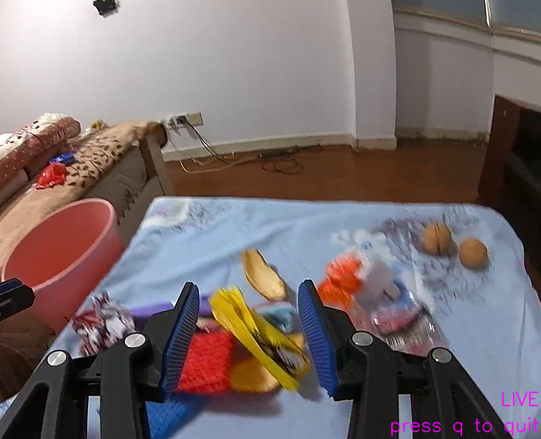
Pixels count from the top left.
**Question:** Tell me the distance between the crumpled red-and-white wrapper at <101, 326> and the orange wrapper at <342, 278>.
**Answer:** 0.221m

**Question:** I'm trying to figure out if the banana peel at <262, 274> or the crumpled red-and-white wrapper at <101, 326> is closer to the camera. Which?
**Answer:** The crumpled red-and-white wrapper

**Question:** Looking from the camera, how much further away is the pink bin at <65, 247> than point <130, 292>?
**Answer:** 0.132m

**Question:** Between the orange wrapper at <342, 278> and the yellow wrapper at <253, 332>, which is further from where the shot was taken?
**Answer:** The orange wrapper

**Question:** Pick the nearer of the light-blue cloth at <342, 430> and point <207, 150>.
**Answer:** The light-blue cloth at <342, 430>

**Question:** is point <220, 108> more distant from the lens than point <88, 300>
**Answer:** Yep

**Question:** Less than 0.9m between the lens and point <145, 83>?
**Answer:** Nope

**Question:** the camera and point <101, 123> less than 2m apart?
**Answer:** Yep

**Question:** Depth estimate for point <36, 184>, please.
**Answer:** 0.531m

